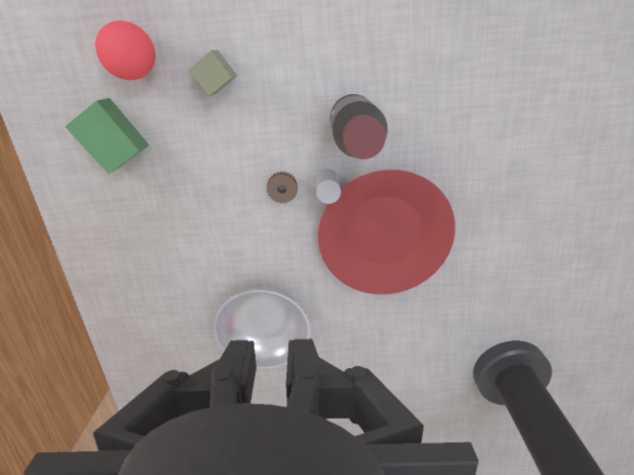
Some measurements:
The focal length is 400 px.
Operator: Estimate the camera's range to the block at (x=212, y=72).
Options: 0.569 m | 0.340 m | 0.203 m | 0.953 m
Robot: 0.340 m
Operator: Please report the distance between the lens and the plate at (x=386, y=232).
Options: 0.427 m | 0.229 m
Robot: 0.427 m
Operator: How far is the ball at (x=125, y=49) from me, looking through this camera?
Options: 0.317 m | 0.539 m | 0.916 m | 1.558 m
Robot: 0.317 m
